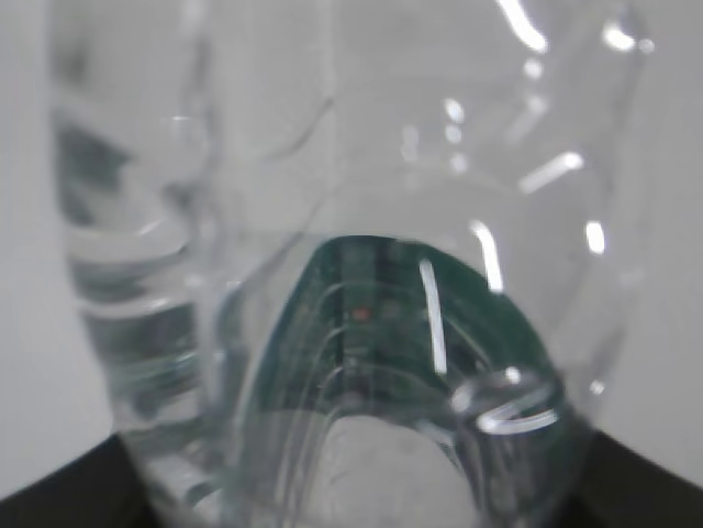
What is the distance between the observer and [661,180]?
0.290 m

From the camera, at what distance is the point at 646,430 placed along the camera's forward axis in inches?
10.92

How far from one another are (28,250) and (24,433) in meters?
0.109

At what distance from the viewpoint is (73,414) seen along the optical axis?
0.369 meters

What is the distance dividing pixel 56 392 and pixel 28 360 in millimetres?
40

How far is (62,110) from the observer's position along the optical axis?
0.327 m

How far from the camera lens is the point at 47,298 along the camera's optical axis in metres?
0.333

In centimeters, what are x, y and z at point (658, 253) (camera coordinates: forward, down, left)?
(28.6, 0.5, -16.0)

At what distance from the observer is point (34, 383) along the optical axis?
0.327 metres

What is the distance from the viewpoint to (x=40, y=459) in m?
0.338

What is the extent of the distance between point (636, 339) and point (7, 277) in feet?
1.109

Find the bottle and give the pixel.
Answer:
[328, 165]

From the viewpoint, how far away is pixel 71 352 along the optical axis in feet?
1.190

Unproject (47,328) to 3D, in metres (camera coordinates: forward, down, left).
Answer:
(0.336, 0.052, 0.189)

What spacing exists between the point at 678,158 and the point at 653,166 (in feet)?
0.046
